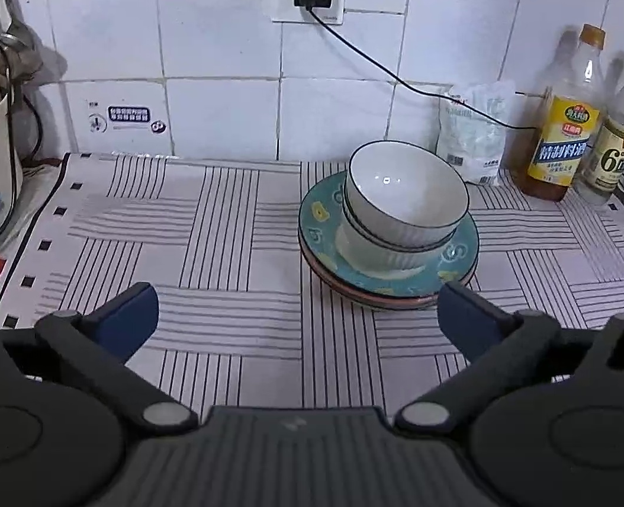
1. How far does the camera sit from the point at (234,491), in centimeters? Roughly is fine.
5
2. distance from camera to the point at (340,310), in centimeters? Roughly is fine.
46
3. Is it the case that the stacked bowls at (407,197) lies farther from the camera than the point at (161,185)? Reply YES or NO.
NO.
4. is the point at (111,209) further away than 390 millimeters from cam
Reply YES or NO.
YES.
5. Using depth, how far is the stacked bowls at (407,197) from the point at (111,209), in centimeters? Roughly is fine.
37
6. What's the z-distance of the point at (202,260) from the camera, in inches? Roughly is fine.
19
